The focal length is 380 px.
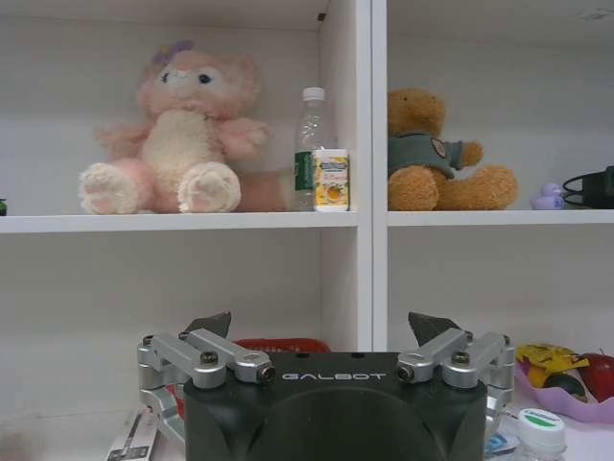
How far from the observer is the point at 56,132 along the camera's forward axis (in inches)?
24.37

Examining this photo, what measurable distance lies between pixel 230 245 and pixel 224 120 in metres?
0.22

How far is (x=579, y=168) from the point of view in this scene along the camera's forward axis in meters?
0.77

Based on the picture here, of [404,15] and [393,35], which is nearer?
[404,15]

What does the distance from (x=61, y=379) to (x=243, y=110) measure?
550mm

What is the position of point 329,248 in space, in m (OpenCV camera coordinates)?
(0.044, 0.024, 0.616)

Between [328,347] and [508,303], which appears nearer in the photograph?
[328,347]

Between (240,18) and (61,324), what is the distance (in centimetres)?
59.7

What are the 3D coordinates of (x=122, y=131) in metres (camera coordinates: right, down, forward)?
(-0.260, -0.148, 0.540)

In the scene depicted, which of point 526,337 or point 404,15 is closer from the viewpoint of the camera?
point 404,15

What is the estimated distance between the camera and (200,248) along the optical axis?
2.177ft

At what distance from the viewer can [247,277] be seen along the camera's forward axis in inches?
26.71

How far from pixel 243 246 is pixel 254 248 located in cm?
2.1

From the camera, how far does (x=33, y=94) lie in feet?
2.00

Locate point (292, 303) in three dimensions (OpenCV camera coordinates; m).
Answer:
(-0.019, 0.129, 0.693)

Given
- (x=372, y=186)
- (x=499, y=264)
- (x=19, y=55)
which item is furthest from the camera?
(x=499, y=264)

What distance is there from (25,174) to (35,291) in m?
0.20

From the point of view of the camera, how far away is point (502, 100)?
0.73 m

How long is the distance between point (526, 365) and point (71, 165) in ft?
2.90

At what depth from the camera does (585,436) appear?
56.6 cm

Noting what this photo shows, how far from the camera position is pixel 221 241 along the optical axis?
2.191 ft

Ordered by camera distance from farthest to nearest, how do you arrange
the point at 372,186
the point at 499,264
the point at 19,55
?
the point at 499,264
the point at 19,55
the point at 372,186

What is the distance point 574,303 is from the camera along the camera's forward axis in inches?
30.55
